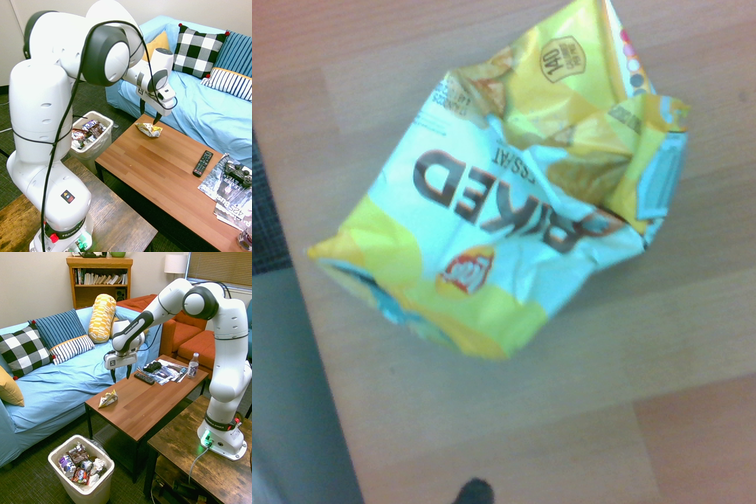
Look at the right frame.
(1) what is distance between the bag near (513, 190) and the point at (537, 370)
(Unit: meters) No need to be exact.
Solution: 0.08
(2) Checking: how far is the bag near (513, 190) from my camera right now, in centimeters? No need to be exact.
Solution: 27
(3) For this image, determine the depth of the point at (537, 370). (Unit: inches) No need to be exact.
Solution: 12
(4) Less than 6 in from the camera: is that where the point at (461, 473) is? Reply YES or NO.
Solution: NO
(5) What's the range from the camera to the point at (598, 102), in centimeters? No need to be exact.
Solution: 28
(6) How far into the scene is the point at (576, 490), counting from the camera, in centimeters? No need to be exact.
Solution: 30
